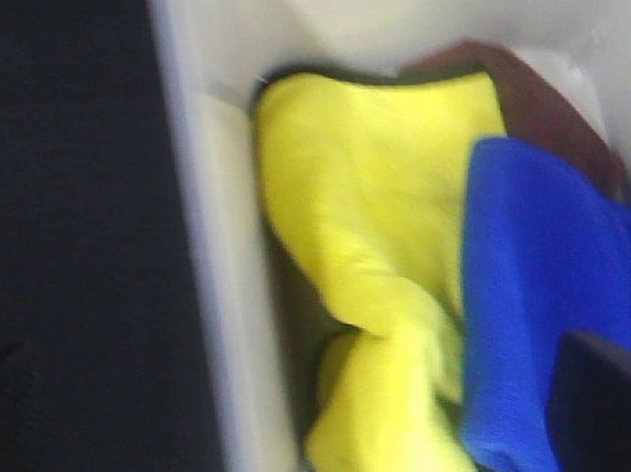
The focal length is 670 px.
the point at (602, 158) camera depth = 0.399 meters
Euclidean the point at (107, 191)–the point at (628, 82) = 0.325 meters
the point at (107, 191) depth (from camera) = 0.414 meters
